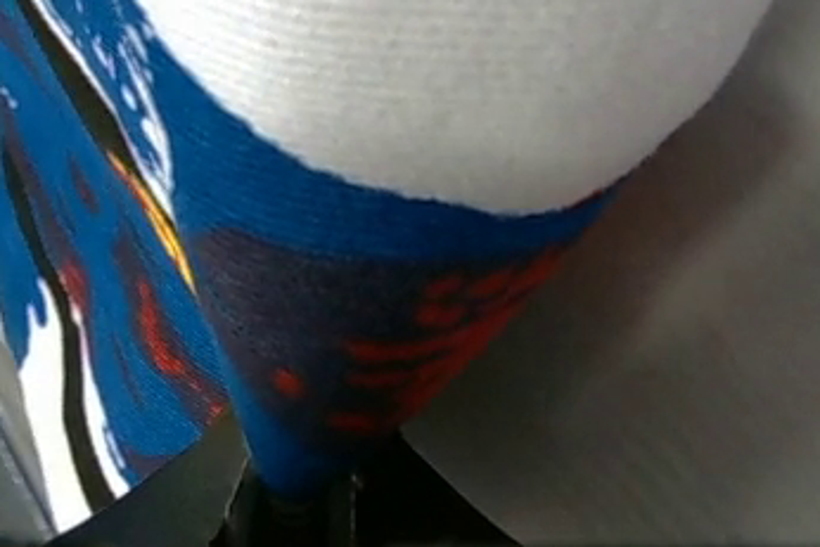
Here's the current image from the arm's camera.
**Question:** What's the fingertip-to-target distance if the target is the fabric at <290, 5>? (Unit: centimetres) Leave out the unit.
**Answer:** 9.6

